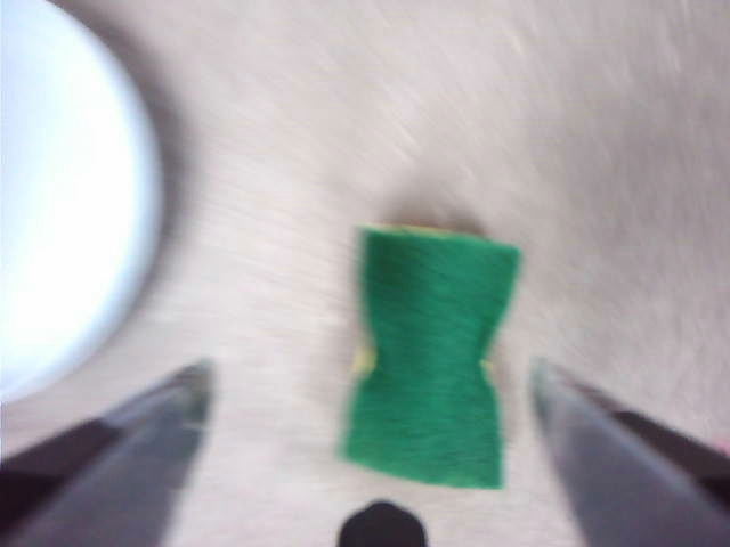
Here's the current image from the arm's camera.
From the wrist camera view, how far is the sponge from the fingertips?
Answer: 0.079 m
